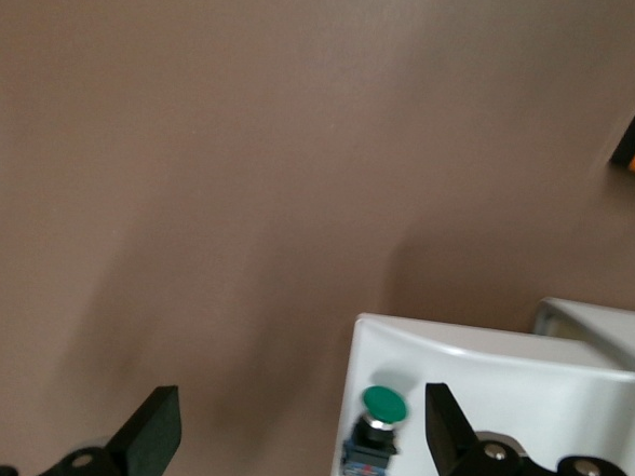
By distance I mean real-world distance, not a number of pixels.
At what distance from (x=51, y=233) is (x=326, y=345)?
0.297 meters

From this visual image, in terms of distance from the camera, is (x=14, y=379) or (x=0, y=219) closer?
(x=0, y=219)

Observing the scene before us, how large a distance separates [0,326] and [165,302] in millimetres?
179

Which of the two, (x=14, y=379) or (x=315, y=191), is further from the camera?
(x=14, y=379)

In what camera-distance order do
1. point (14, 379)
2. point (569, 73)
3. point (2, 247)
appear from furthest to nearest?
point (14, 379) > point (2, 247) > point (569, 73)

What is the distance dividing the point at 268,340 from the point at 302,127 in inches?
8.46

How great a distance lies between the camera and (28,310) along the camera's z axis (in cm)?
43.5

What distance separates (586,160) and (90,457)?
17.09 inches

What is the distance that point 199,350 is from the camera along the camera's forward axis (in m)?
0.435

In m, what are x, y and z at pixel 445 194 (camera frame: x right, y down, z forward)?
(0.122, -0.041, 0.396)

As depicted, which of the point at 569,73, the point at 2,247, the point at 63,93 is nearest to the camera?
the point at 569,73

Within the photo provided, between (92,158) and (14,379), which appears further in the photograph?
(14,379)

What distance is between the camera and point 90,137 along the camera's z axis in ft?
1.315

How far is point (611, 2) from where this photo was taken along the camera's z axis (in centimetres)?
35.6

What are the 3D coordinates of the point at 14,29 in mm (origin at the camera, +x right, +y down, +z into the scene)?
(-275, -189, 385)

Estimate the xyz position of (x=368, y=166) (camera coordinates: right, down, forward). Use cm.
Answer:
(4.8, -6.7, 39.4)

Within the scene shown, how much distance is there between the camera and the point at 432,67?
37.4cm

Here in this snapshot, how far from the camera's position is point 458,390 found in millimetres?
342

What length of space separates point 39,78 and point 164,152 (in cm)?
13.2

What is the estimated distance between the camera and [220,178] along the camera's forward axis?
403 millimetres

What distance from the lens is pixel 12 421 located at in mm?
463

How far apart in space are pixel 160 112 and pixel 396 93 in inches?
8.67

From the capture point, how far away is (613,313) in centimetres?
39.0
